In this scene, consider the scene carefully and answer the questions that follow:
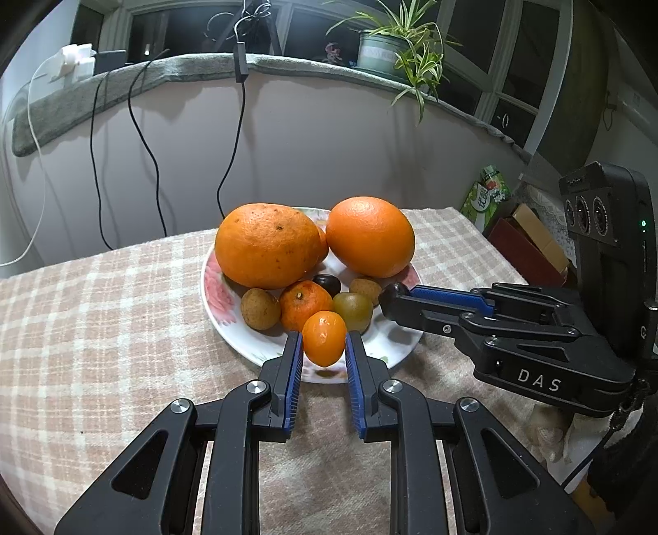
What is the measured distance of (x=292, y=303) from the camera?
0.531 ft

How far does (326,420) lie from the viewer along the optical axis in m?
0.142

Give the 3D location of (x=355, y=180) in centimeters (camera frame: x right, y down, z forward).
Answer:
(6.7, -19.8, 51.2)

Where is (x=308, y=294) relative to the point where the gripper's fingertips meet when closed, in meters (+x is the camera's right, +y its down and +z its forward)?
(-0.010, -0.021, 0.034)

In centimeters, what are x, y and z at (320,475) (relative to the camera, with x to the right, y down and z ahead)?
(-0.2, 11.9, 11.4)

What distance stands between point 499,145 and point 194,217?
0.897 meters

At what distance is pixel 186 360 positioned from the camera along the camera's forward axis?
0.492 feet

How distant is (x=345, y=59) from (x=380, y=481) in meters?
1.276

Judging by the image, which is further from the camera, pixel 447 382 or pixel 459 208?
pixel 459 208

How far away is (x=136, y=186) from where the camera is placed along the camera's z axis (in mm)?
312

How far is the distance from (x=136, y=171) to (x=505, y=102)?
2255 millimetres

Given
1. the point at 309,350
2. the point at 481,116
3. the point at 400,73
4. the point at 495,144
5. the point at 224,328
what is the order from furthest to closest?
the point at 481,116 > the point at 495,144 > the point at 400,73 > the point at 224,328 > the point at 309,350

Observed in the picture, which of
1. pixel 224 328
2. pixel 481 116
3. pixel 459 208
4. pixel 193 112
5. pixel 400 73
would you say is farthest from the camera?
pixel 481 116

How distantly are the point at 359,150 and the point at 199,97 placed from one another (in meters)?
0.316

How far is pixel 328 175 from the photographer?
47.4cm

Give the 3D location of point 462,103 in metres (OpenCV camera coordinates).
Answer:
(0.989, -1.208, 1.295)

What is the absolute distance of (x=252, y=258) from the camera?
146mm

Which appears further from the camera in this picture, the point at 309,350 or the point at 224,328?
the point at 224,328

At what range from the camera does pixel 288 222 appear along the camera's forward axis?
0.511ft

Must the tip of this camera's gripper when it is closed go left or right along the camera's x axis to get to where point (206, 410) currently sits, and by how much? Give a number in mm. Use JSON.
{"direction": "left", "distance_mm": 39}

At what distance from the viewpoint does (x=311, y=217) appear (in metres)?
0.248

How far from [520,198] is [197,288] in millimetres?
1248

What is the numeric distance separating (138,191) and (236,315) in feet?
1.109

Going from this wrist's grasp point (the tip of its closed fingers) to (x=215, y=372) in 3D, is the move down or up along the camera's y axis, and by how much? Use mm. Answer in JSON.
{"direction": "down", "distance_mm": 32}

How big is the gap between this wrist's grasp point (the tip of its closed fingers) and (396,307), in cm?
5.0

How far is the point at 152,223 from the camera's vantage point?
1.218ft

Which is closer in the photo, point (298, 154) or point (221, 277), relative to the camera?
point (221, 277)
